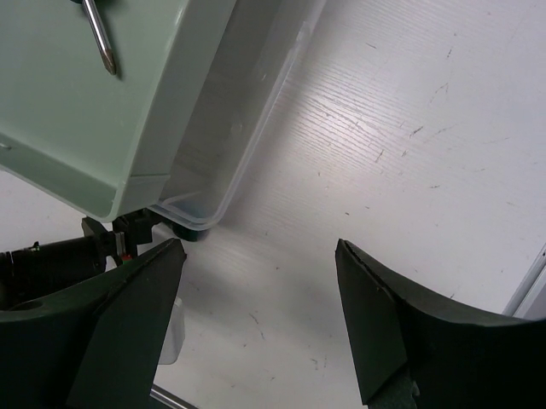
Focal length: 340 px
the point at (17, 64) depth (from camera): 18.7 cm.
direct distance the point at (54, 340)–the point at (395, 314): 7.3 cm.
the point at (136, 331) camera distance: 10.0 cm.
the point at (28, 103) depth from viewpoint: 18.9 cm.
